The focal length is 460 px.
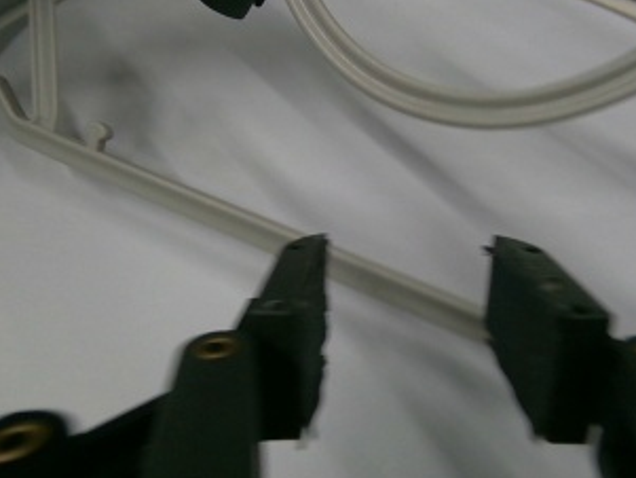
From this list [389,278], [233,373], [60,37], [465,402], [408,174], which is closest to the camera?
[233,373]

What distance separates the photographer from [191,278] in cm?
18.2

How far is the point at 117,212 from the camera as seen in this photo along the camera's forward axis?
20.3 cm

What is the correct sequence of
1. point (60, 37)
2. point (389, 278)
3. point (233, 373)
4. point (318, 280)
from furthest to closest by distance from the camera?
point (60, 37) → point (389, 278) → point (318, 280) → point (233, 373)

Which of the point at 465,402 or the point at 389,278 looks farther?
the point at 389,278

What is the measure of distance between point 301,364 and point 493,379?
97 mm

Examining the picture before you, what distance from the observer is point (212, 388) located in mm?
63

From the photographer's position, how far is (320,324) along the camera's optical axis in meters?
0.086

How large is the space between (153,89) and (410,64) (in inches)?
5.19

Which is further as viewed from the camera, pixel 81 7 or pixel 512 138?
pixel 81 7

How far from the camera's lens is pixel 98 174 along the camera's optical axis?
0.697ft

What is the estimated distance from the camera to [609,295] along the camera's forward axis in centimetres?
15.4

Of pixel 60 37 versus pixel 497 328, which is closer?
pixel 497 328

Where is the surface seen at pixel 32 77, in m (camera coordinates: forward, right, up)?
(0.251, -0.146, 0.084)

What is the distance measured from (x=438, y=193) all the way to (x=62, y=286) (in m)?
0.153

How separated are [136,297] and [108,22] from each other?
0.186 metres

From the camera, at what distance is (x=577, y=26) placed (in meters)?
0.228

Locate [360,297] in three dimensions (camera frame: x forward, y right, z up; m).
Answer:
(0.168, 0.016, -0.021)

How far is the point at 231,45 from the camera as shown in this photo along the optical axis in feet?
0.834

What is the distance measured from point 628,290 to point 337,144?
13.0cm

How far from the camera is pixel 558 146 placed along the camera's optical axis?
7.46 inches

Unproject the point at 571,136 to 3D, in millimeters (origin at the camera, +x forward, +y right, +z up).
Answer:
(192, 112, 45)
